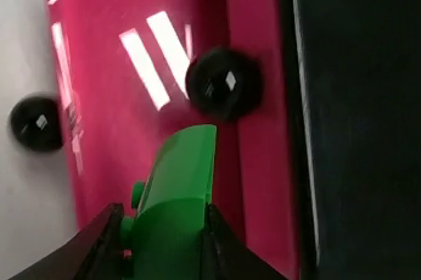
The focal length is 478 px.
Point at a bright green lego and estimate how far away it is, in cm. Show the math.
Pixel: (173, 214)
Opposite edges: (137, 212), (205, 220)
Size in the image = sqrt((205 - 137)^2 + (220 - 212)^2) = 68 px
Physical size: about 1.9 cm
Depth = focal length * physical size / size in the image = 478 * 1.9 / 68 = 13.4 cm
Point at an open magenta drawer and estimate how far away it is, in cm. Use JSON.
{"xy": [99, 21], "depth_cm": 25.2}
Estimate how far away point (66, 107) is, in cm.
22.0
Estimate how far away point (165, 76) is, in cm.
25.8
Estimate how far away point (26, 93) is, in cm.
31.7
